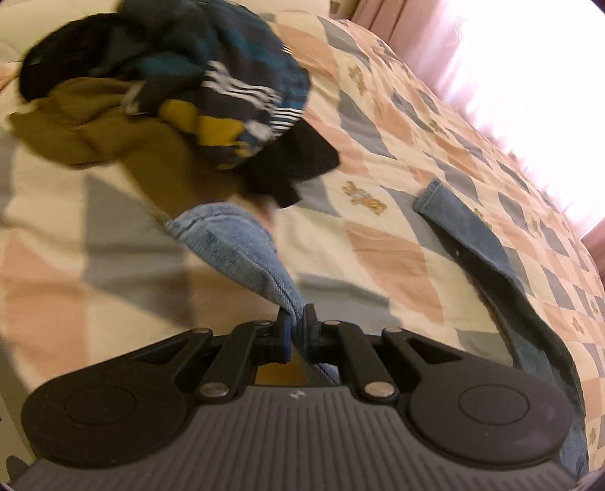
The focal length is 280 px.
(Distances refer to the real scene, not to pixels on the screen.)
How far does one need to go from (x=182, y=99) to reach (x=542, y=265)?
90.0cm

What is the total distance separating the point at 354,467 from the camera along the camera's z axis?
0.037m

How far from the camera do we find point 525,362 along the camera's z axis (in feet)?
1.168

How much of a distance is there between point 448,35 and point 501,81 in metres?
0.407

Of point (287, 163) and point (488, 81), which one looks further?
point (488, 81)

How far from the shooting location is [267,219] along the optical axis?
0.359m

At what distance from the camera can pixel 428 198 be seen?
0.481m

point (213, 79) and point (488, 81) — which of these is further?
point (488, 81)

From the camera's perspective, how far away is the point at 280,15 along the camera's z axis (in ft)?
1.723

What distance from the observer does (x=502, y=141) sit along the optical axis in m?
1.308

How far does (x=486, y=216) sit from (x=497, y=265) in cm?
25.2

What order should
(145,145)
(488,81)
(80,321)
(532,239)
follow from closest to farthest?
1. (80,321)
2. (145,145)
3. (532,239)
4. (488,81)

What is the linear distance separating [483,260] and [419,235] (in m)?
0.127

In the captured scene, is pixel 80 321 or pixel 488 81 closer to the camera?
pixel 80 321

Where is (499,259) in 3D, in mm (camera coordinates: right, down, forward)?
(354, 34, 411)

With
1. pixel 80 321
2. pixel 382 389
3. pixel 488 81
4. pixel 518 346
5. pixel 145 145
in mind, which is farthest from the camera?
pixel 488 81

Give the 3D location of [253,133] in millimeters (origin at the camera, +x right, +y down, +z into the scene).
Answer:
(-49, -111, 276)

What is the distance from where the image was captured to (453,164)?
2.189 ft

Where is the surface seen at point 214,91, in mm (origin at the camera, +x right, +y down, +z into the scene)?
(-86, -148, 245)

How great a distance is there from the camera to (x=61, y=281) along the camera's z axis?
21.6 centimetres

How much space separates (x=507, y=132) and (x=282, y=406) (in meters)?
1.853

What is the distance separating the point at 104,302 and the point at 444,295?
461 millimetres

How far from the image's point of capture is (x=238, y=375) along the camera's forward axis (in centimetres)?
6.6
